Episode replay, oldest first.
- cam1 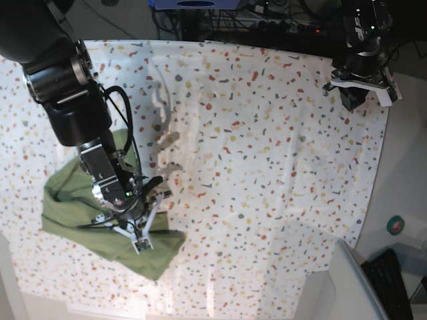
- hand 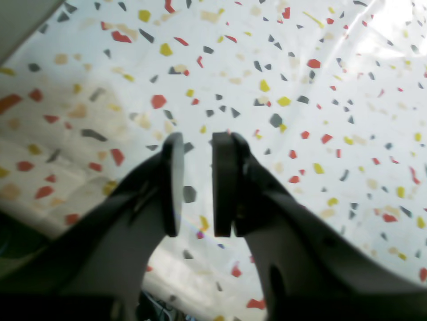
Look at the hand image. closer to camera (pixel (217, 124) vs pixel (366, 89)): pixel (217, 124)
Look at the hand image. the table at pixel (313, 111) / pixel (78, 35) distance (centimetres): 22.9
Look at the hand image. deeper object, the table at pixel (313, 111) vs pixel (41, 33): table at pixel (313, 111)
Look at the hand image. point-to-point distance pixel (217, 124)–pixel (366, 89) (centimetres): 18.4
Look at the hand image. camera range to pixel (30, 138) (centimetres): 17.3
